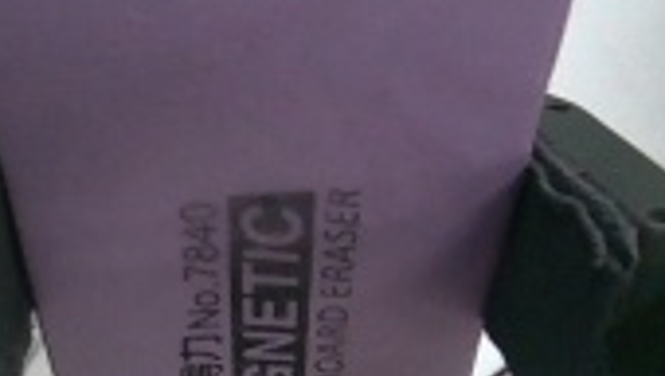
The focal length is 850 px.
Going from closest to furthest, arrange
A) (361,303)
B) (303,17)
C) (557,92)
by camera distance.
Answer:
(303,17), (361,303), (557,92)

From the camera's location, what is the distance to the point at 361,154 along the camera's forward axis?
90mm

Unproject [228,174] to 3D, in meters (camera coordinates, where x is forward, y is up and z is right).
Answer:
(0.089, 0.001, -0.011)

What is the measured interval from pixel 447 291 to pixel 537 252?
1.3 cm

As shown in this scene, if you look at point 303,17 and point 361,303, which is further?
point 361,303

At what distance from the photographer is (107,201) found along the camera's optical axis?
88 mm

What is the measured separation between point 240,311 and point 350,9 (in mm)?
38

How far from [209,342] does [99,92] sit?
0.115 feet

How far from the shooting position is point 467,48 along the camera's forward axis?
0.086m

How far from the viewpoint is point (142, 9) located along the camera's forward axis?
3.03 inches

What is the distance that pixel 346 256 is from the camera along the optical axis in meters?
0.097

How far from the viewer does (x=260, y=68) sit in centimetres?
8.3

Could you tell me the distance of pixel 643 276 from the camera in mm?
83

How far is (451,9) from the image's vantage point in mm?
83

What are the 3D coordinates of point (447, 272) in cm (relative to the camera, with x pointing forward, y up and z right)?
(10.1, -1.0, 1.3)

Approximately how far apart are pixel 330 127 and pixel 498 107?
17 millimetres

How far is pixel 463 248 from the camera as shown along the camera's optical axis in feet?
0.328

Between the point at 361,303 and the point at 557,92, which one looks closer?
the point at 361,303

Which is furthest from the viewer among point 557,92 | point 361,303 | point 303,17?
point 557,92

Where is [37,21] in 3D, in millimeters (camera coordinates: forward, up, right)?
(75, 15, -27)

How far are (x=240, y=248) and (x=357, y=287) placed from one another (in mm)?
15

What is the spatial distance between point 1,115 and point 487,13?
0.157 feet
